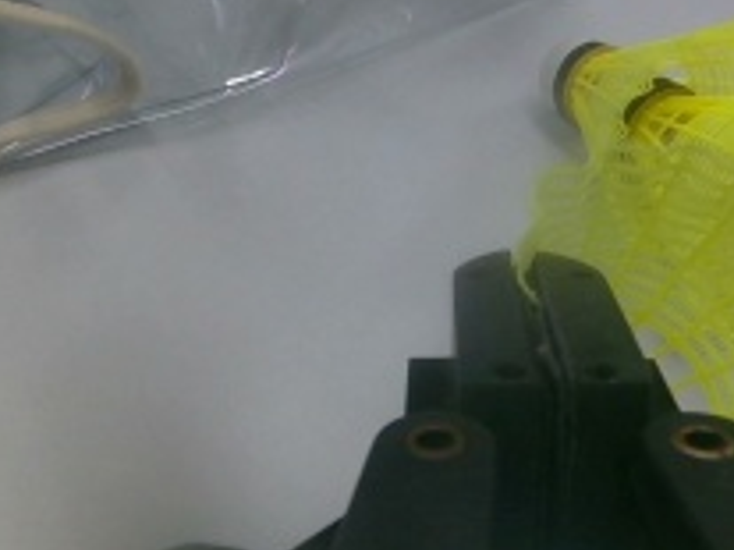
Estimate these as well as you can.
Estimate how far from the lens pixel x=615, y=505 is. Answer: Approx. 0.077 metres
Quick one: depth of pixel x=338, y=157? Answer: Approx. 0.249 metres
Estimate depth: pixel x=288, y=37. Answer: Approx. 0.298 metres
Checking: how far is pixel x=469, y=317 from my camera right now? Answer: Approx. 0.094 metres
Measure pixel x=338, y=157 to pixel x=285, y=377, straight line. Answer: Approx. 0.083 metres
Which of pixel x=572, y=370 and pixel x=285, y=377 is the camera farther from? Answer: Pixel x=285, y=377
